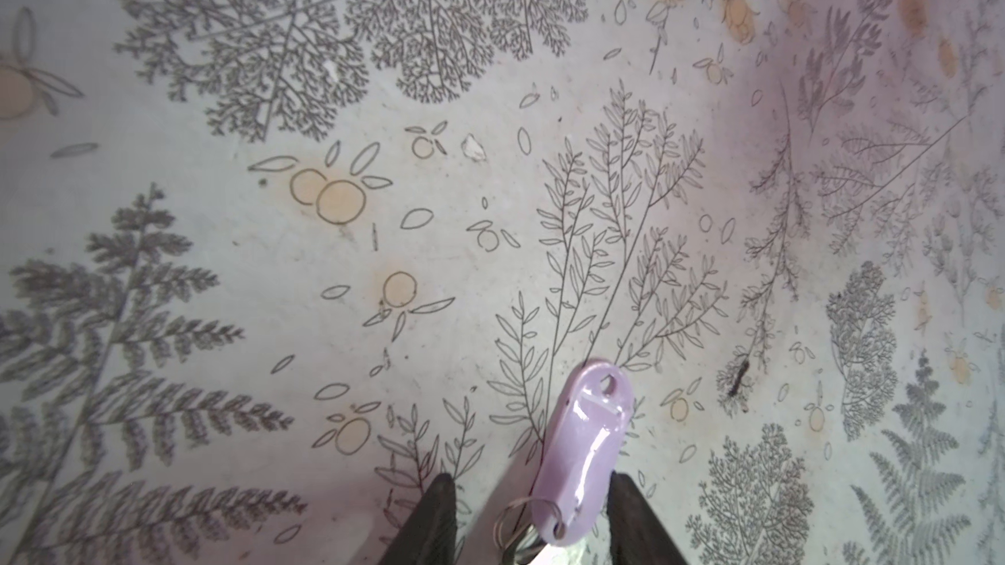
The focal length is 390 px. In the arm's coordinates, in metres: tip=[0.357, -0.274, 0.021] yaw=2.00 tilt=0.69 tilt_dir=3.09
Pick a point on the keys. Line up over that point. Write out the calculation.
Keys: at (588, 436)
Going straight down, the gripper lands at: (514, 479)
Error right in the picture ≈ 0.021 m
Error up in the picture ≈ 0.009 m
Picture right, in the arm's axes = (cos(yaw), sin(yaw)) = (cos(2.00), sin(2.00)) = (-0.416, 0.909)
Picture up, in the arm's axes = (-sin(yaw), cos(yaw)) = (-0.909, -0.416)
Move = error right · picture right + error up · picture up = 0.021 · (-0.416, 0.909) + 0.009 · (-0.909, -0.416) = (-0.017, 0.015) m
New position = tip + move = (0.357, -0.274) + (-0.017, 0.015) = (0.340, -0.259) m
Length of the move = √((-0.017)² + 0.015²) = 0.023 m
Lined up before moving (within 0.02 m)? 0.023 ≥ 0.02, so no
